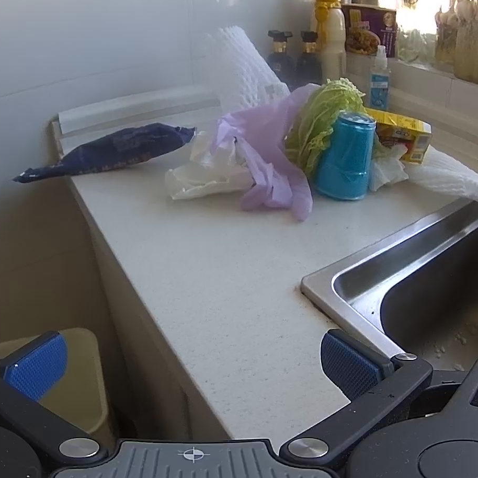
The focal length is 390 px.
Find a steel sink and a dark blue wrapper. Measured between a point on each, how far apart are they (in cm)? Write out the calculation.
Steel sink: pixel (362, 277), depth ≈ 29.2 cm
Dark blue wrapper: pixel (109, 150), depth ≈ 46.1 cm
Gap in the image plane ≈ 27.6 cm
Depth gap = 46.1 - 29.2 = 16.9 cm
Total distance = √(gap in the image plane² + depth gap²) = √(27.6² + 16.9²) = 32.4 cm
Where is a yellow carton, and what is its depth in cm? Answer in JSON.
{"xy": [401, 136], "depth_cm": 37.1}
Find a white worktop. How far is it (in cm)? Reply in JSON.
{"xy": [220, 277], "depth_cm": 29.9}
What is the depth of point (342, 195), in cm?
37.0
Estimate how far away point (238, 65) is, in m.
0.468
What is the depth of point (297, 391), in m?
0.211
